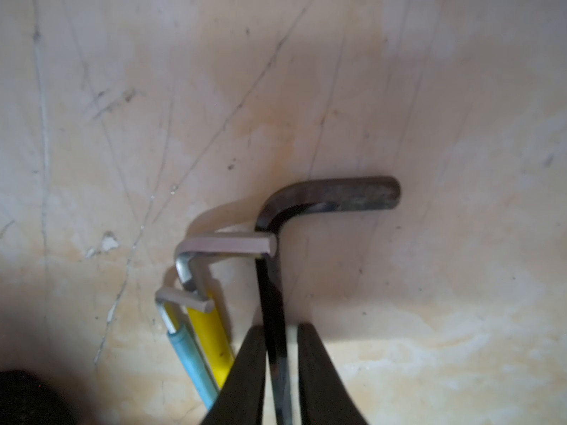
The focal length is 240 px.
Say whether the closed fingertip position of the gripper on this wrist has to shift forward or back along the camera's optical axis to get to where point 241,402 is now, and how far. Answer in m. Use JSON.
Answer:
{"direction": "back", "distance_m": 0.035}

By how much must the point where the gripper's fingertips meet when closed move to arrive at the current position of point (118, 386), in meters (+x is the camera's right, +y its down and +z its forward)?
(-0.078, 0.029, 0.018)

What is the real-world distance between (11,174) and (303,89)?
0.309 feet

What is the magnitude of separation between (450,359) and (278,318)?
7.7 centimetres

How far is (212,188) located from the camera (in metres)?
0.075

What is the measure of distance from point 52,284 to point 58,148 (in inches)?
2.07

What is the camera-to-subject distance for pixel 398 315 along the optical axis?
0.095 meters

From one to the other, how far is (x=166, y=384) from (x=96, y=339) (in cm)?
3.7

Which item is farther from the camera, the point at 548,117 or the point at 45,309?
the point at 45,309

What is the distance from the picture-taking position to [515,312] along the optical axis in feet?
0.307

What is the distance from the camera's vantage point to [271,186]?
0.074m

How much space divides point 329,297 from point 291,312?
1.6 cm

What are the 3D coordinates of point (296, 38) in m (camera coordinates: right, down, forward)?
(0.003, -0.041, 0.059)

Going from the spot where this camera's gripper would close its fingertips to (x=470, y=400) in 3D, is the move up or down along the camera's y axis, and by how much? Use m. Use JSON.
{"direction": "down", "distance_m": 0.033}

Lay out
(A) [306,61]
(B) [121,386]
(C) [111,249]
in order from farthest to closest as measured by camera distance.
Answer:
(B) [121,386]
(C) [111,249]
(A) [306,61]

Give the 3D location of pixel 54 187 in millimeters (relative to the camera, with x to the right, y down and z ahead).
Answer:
(-74, -8, 75)

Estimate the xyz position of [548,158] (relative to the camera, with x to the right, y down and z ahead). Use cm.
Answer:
(7.7, -1.5, 7.1)

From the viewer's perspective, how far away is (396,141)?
2.71 inches

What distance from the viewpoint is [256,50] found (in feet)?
0.197

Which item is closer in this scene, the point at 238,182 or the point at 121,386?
the point at 238,182

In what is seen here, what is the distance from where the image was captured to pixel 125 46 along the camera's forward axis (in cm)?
6.0

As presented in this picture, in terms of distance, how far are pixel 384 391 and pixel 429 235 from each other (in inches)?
3.04

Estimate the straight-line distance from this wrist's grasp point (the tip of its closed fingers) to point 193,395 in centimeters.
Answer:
5.7

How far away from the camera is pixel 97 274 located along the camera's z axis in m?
0.088

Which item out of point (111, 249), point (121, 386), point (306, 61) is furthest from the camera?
point (121, 386)

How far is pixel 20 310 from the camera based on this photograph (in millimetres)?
95

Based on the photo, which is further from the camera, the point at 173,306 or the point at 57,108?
the point at 173,306
